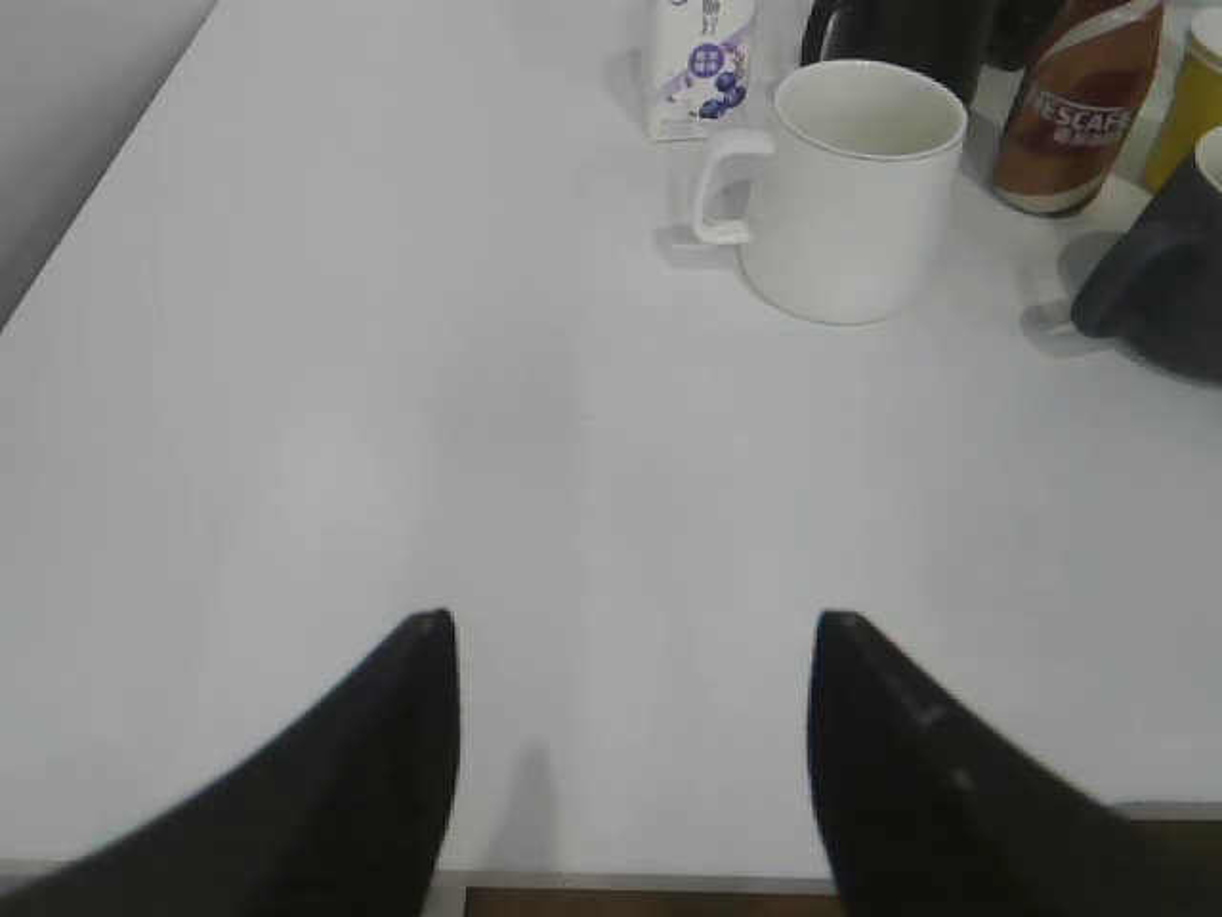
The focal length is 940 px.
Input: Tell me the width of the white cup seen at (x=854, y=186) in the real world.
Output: Around 11 cm.
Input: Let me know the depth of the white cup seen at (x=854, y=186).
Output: Around 39 cm.
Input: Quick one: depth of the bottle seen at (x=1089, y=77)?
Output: Around 44 cm.
